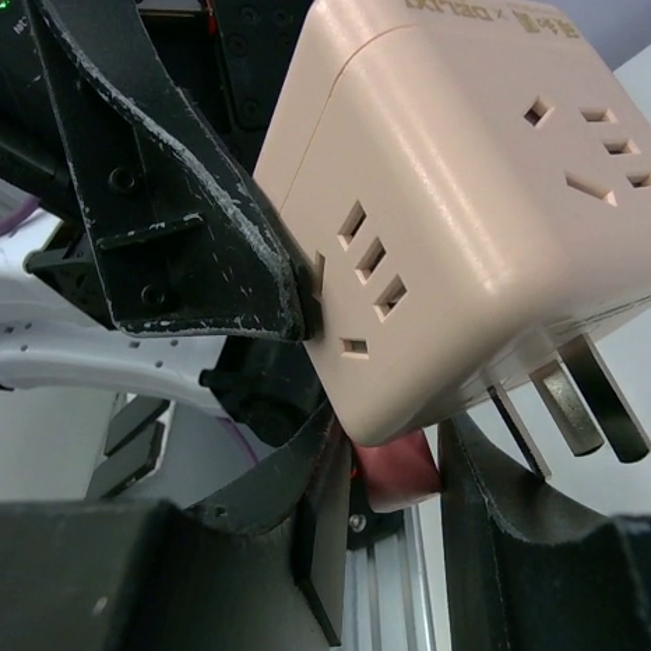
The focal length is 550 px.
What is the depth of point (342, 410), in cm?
9.5
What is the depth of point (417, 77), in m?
0.07
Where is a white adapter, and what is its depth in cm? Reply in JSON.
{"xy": [488, 208], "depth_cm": 6.5}
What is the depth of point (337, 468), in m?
0.10
